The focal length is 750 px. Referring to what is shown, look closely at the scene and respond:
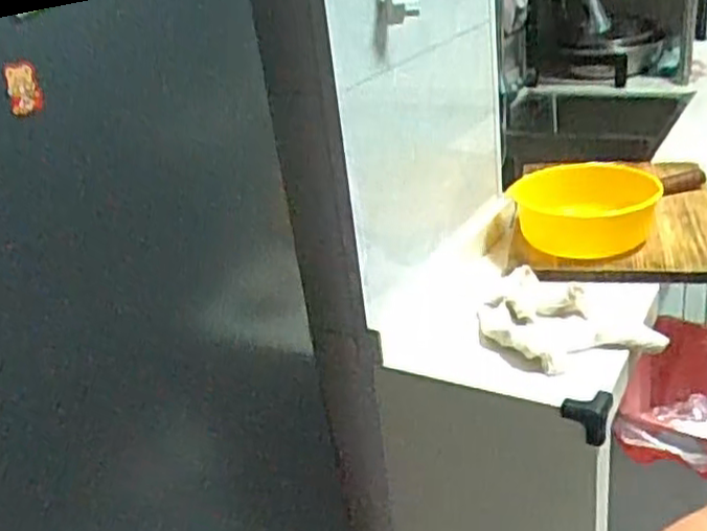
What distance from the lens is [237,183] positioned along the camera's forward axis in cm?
85.5

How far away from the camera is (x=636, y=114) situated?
2048 millimetres

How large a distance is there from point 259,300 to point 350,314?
0.117 meters

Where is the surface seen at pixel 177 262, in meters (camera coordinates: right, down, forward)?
(-0.224, -0.003, 0.952)

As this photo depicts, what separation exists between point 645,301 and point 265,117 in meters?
0.540

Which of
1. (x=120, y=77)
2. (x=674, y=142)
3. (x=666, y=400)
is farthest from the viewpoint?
(x=674, y=142)

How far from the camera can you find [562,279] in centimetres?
106.0

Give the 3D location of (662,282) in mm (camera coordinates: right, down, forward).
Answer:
(421, 24, 1018)

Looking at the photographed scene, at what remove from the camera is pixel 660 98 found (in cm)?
205.4

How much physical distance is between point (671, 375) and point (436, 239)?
0.390 meters

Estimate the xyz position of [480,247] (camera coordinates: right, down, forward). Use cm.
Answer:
(20.0, -2.9, 117.8)

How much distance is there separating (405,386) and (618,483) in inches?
12.33

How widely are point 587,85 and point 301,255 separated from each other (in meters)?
1.603

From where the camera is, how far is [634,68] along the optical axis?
6.921 ft

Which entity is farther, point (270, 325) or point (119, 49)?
point (270, 325)

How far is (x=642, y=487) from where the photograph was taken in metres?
0.964

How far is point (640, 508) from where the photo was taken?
0.984 m

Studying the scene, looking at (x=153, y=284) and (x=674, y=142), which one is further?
(x=674, y=142)

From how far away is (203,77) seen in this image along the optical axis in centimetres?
79.6

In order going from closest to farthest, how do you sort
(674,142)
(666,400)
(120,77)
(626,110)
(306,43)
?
(306,43), (120,77), (666,400), (674,142), (626,110)

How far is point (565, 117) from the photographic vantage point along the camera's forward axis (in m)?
2.342

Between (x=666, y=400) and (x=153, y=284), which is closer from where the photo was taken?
(x=153, y=284)

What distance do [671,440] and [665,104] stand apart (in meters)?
1.405
